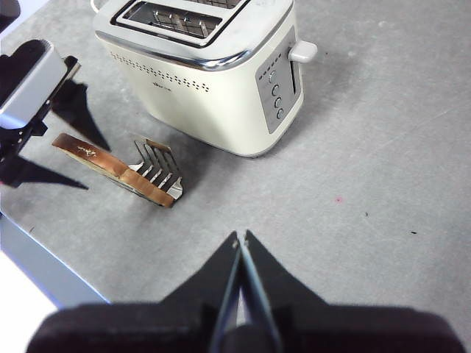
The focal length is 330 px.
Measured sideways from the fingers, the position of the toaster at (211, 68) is 3.0 cm to the left.
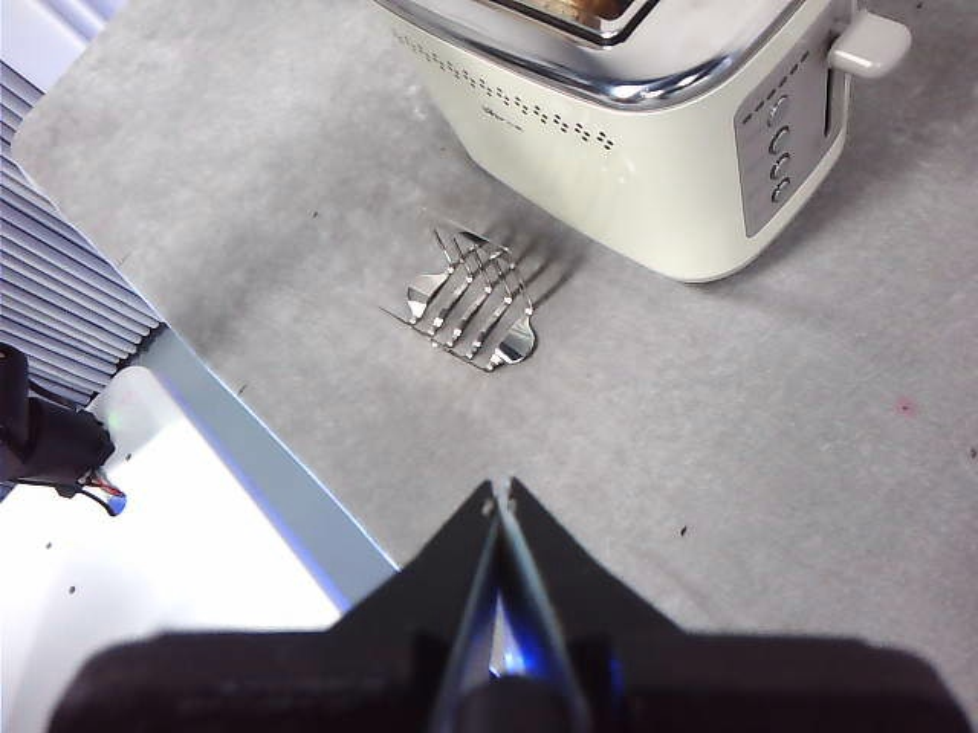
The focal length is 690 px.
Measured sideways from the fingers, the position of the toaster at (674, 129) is 7.2 cm to the right.
